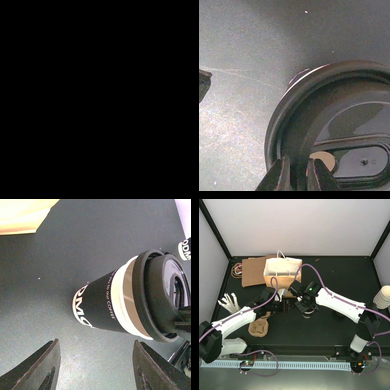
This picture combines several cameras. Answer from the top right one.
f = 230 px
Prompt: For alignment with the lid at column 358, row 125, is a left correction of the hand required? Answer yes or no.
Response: No.

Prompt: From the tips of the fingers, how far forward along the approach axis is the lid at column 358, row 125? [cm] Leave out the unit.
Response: 1

